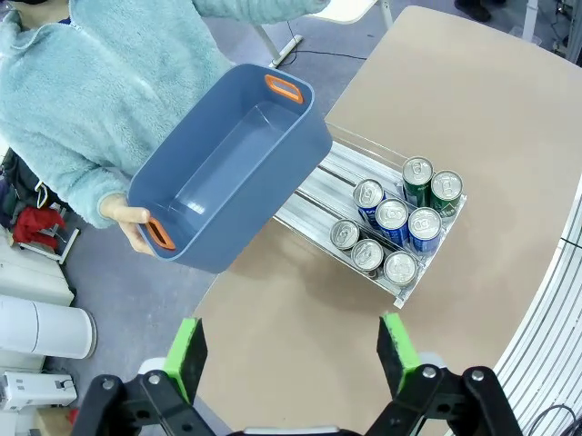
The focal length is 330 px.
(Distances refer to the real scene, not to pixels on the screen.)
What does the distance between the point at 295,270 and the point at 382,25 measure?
1.987 meters

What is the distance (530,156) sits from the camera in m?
0.548

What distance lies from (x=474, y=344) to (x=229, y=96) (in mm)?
634

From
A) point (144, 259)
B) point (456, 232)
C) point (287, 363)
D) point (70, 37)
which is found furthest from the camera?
point (144, 259)

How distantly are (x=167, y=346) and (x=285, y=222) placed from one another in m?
1.464

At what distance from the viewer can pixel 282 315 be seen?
66.0 centimetres

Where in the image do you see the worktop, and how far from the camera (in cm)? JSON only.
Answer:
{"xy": [473, 109], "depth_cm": 62.3}

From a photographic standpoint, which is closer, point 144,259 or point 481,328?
point 481,328

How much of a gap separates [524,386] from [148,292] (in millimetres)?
1996

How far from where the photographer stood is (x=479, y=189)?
0.577 metres

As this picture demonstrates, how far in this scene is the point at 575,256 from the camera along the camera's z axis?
0.560 metres

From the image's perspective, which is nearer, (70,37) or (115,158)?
(70,37)

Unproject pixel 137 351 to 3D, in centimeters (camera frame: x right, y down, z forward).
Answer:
(-98.3, 83.0, 181.7)

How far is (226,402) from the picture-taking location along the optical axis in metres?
0.645

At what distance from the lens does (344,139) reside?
0.719 meters

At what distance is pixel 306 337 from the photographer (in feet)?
2.058

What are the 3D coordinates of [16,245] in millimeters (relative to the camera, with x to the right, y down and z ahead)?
(-2206, 198, 1956)

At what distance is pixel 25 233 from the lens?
1.883 meters
